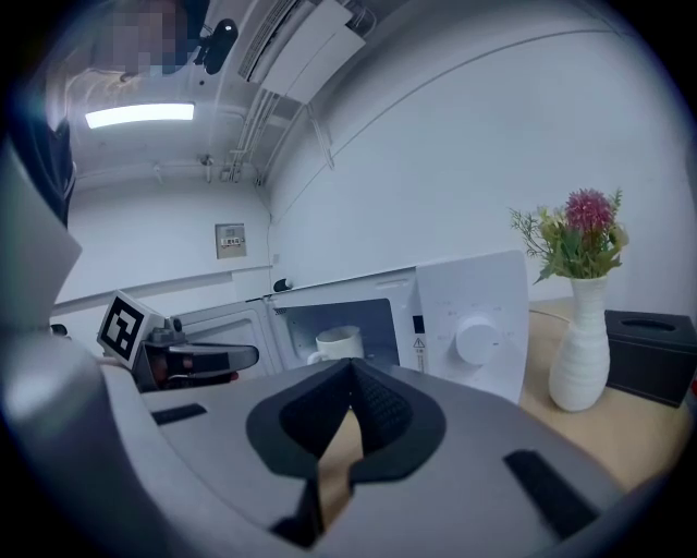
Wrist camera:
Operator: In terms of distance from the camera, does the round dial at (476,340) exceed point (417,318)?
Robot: No.
